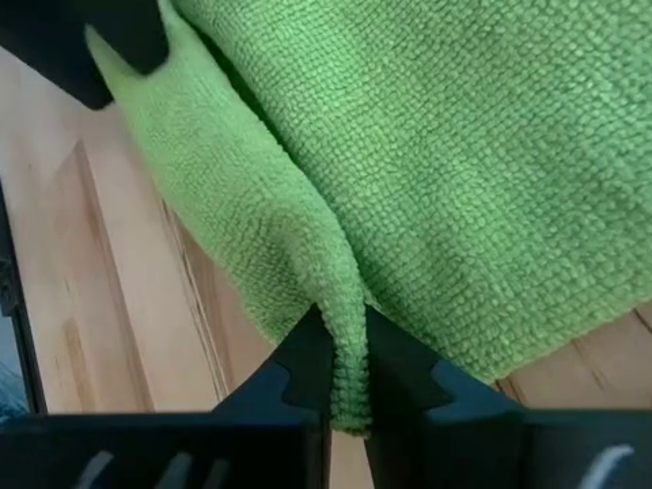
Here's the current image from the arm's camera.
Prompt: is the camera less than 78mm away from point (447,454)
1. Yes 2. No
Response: 1

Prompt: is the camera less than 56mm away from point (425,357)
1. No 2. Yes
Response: 1

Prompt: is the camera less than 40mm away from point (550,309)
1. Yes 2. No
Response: 2

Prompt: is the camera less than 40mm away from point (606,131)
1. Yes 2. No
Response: 2

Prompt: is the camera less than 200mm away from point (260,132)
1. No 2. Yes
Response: 2

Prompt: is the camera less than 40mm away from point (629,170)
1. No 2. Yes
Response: 1

